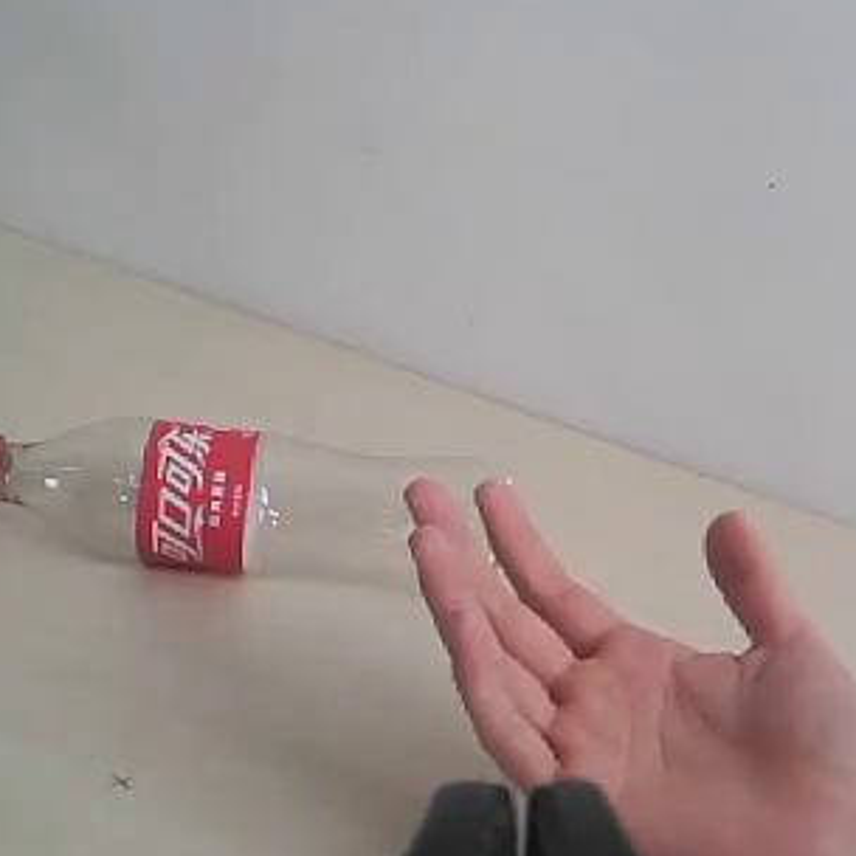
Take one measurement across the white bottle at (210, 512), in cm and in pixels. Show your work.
Real size ≈ 6.1 cm
Endpoints: (204, 569), (221, 429)
Apparent size = √((221 - 204)² + (569 - 429)²) = 141 px
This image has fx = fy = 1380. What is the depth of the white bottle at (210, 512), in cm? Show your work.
Distance = focal length · real size / apparent size = 1380 · 6.1 / 141 = 59.7 cm
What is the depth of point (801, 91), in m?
0.670
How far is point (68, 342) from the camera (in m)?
0.800
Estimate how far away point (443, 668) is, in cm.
58.4
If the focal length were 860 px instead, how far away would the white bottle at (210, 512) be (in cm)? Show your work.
Distance = focal length · real size / apparent size = 860 · 6.1 / 141 = 37.2 cm
